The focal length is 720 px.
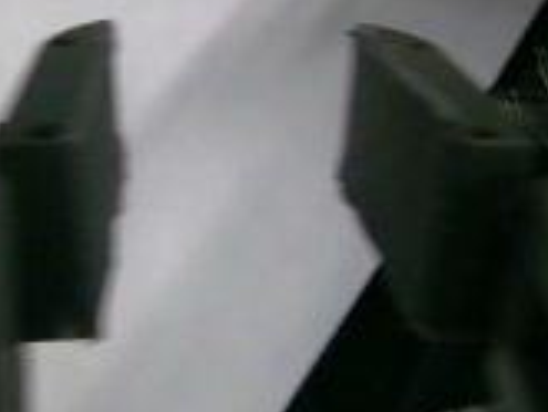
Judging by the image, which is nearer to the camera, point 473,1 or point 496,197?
point 496,197

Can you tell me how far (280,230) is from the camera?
197 millimetres

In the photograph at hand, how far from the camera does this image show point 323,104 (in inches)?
8.67

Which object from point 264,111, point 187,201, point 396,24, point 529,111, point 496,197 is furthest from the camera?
point 529,111

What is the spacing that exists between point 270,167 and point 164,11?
2.31 inches

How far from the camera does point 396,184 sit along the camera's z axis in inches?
3.80

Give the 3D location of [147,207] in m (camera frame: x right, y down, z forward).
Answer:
(-0.033, 0.000, 0.186)

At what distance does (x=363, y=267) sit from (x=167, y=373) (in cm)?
6.2

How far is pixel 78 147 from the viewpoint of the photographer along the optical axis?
0.080 metres

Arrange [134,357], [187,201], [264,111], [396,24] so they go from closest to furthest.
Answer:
[134,357] < [187,201] < [264,111] < [396,24]

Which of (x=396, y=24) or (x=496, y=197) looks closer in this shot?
(x=496, y=197)

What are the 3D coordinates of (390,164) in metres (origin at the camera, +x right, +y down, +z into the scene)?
(0.015, -0.006, 0.099)

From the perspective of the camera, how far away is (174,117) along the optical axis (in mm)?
200

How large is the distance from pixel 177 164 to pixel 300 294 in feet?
0.155

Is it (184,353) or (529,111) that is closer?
(184,353)

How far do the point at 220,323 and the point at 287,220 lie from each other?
0.117 ft

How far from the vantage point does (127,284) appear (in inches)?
6.94

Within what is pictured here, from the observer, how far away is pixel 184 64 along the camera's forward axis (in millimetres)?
209

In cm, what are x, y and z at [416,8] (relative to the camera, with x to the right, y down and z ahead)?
(4.8, -6.8, 25.1)

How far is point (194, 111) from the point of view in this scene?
0.203 metres

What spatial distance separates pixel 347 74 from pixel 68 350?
0.120 meters

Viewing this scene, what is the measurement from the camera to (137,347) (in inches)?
6.74

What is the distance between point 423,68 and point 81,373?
107mm
